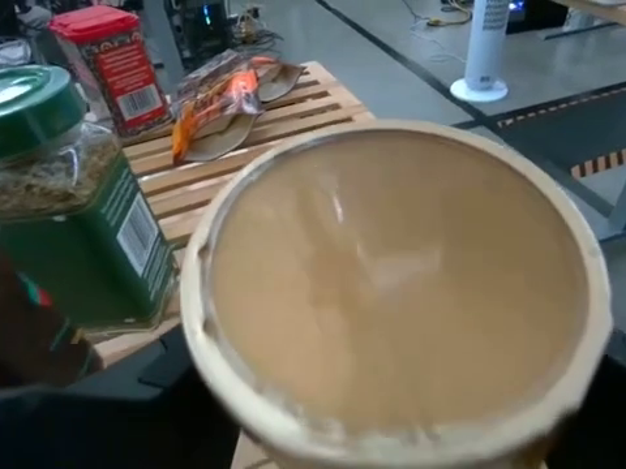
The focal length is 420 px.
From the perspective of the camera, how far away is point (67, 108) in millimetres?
138

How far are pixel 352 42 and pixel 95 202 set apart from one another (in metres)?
3.152

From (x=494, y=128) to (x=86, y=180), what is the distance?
205.6 cm

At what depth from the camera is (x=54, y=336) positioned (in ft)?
0.380

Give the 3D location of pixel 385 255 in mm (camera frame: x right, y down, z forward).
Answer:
(15, 4, 88)

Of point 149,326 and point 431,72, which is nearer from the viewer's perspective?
point 149,326

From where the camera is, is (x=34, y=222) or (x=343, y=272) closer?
(x=343, y=272)

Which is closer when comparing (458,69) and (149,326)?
(149,326)

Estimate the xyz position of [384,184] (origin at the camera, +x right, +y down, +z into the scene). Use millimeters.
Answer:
(15, -11, 89)

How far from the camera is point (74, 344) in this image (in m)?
0.124

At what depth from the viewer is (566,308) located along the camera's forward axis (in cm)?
6.8

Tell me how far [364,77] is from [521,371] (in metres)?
2.651

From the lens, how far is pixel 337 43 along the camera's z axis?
117.68 inches

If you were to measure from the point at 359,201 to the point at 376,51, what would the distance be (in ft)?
9.885

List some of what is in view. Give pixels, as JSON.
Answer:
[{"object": "tan-capped jar", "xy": [395, 287]}]

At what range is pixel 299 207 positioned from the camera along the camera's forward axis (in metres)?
0.088

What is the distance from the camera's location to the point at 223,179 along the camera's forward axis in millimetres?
287

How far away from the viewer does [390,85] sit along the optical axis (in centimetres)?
240.7
